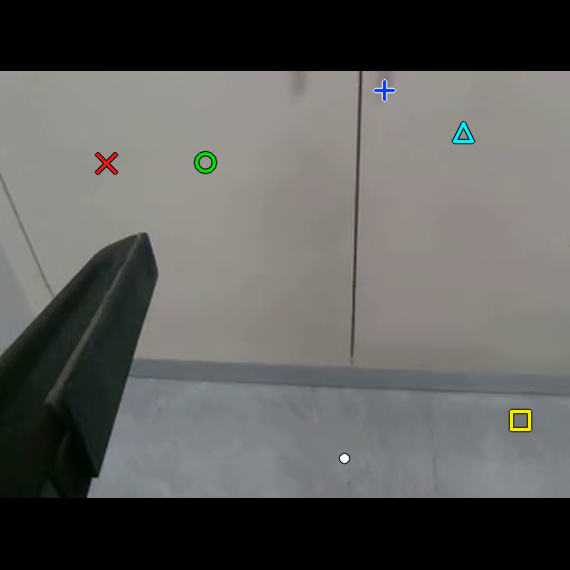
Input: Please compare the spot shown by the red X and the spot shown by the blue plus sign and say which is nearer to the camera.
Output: The spot shown by the blue plus sign.
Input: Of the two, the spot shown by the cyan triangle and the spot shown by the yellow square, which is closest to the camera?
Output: The spot shown by the cyan triangle.
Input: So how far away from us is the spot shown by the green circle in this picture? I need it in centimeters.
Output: 62.3 cm.
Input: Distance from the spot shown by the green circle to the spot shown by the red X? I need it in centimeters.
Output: 11.3 cm.
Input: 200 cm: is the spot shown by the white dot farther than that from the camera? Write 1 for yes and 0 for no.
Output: 0
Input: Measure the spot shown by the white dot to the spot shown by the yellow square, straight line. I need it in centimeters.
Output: 28.3 cm.
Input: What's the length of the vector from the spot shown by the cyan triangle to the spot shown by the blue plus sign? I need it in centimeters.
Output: 9.2 cm.
